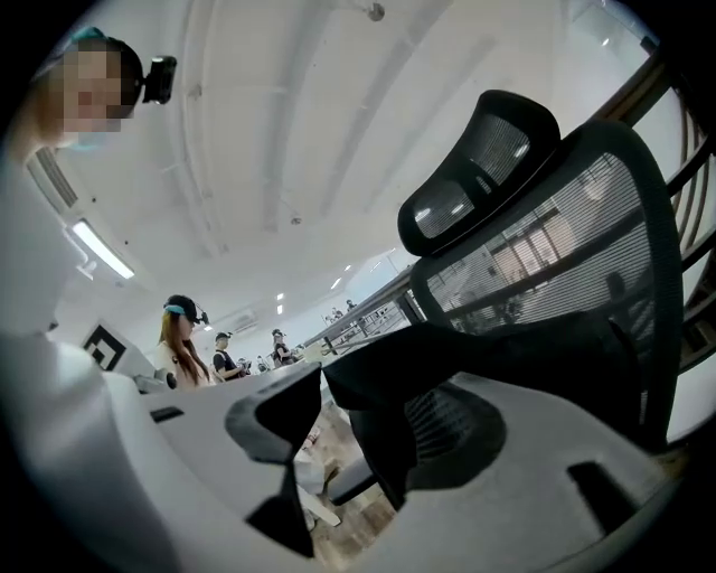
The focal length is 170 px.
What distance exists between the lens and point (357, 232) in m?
4.839

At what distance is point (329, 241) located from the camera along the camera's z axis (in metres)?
4.577

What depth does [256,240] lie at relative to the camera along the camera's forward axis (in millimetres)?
3203

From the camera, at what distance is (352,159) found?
9.528 ft

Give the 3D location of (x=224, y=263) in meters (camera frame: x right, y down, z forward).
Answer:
(-2.922, -0.375, 3.059)

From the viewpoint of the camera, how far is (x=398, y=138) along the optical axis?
9.255 ft

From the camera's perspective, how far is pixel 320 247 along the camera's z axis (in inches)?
180.51

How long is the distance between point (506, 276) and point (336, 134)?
3.267 metres

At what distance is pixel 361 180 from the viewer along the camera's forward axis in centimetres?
347.6

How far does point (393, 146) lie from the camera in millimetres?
2958

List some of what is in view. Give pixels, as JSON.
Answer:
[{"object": "dark bag", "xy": [374, 387]}]

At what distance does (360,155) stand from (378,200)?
1.452m

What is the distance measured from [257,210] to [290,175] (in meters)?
0.879

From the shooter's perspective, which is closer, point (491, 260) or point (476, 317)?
point (491, 260)

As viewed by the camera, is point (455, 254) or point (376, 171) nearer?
point (455, 254)

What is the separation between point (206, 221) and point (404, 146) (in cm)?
408.5

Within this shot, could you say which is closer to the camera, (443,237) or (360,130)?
(443,237)

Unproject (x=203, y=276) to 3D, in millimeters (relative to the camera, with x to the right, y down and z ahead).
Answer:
(-3420, -86, 2899)
